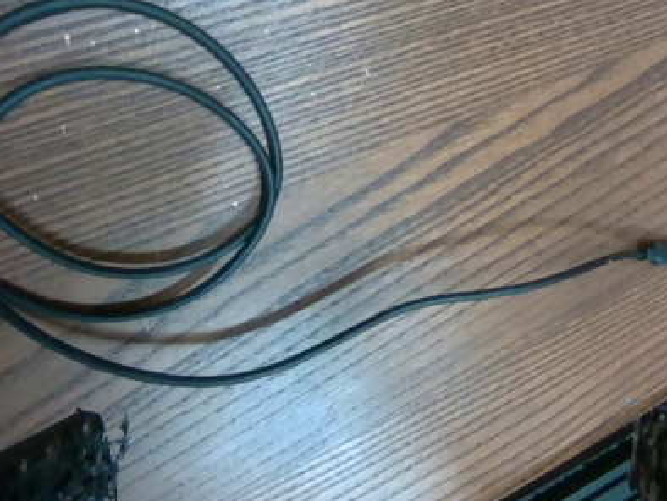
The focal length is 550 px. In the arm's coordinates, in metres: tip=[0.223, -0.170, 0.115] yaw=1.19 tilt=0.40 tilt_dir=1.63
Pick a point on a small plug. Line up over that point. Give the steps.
Small plug: at (662, 251)
Spot straight below the gripper: (259, 247)
Gap right in the picture ≈ 0.201 m
Gap up in the picture ≈ -0.020 m
Picture right, in the arm's axes = (cos(yaw), sin(yaw)) = (cos(1.19), sin(1.19)) = (0.372, 0.928)
Picture up, in the arm's axes = (-sin(yaw), cos(yaw)) = (-0.928, 0.372)
Move = gap right × picture right + gap up × picture up = 0.201 × (0.372, 0.928) + (-0.020) × (-0.928, 0.372) = (0.093, 0.179) m
Goal = tip + move = (0.223, -0.170) + (0.093, 0.179) = (0.316, 0.009) m
Distance to move = √(0.093² + 0.179²) = 0.202 m
Lined up before the move (within 0.02 m)? 0.202 ≥ 0.02, so no
